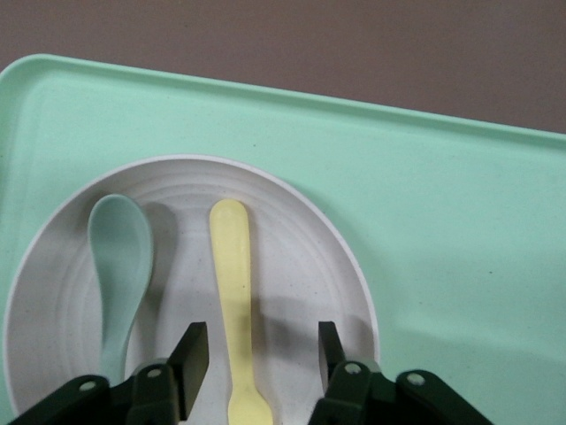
**how far apart point (x=402, y=326) and the spoon near (x=119, y=266)
[inches] Reply in plain English.**
The spoon near (x=119, y=266) lies at a distance from point (x=402, y=326) of about 6.3 inches.

**Given 6 inches, is point (x=249, y=52) nearer the camera than that?**
no

**Can you estimate how far the plate near (x=305, y=257) is from point (x=375, y=53) (inches)? Reply in plain English.**
The segment joining point (x=375, y=53) and the plate near (x=305, y=257) has a length of 4.9 inches.

**More than 3.8 inches between the camera and the tray near (x=443, y=222)?**
yes

**From the camera's point of view, is the spoon near (x=119, y=266) more than 10 inches away?**
no

**How distant is point (x=186, y=380) from the tray near (x=443, y=222) (inches)? Reply in plain English.**
distance from the tray near (x=443, y=222) to point (x=186, y=380) is roughly 5.9 inches

